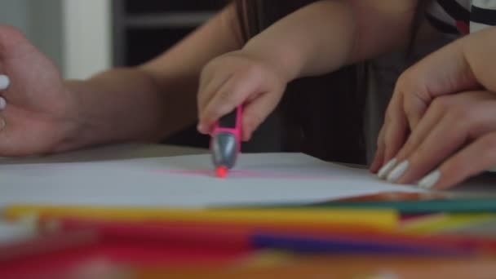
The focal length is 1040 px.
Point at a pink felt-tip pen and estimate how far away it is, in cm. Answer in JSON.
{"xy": [227, 142], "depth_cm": 61.9}
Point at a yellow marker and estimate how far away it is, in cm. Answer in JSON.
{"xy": [219, 214], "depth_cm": 45.2}
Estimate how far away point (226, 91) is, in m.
0.643
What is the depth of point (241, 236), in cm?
41.9
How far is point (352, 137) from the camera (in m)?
0.904
